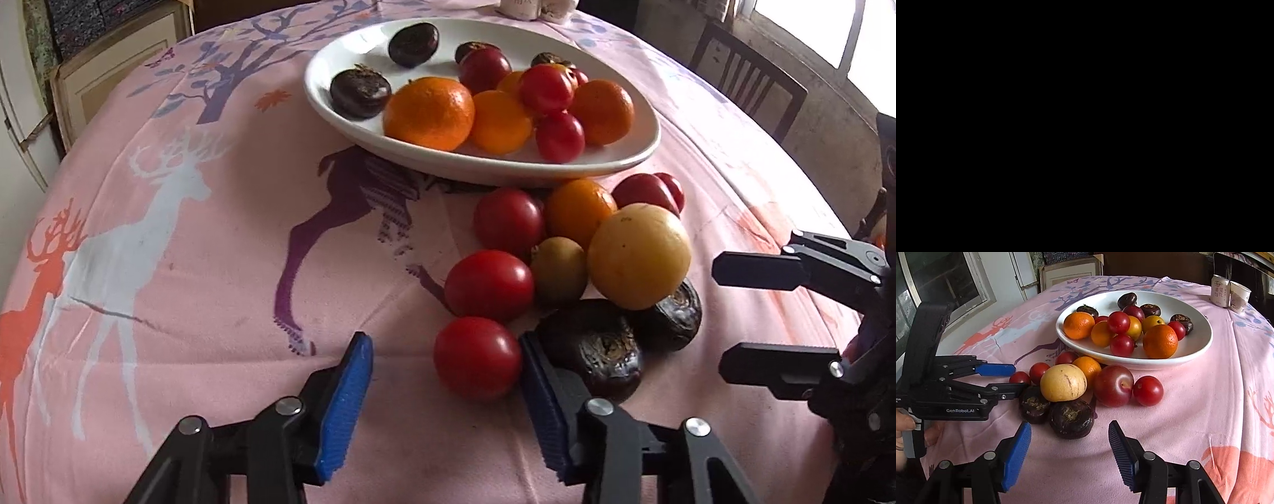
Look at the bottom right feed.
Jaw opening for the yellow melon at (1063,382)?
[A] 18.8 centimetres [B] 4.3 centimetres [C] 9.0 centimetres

B

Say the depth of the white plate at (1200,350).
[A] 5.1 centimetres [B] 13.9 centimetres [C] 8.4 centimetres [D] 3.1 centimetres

B

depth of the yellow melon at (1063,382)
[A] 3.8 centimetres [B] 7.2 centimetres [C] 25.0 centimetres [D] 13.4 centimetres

D

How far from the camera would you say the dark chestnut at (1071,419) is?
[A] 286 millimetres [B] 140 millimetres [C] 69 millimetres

B

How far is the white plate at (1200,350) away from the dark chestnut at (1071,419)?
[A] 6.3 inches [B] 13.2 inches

A

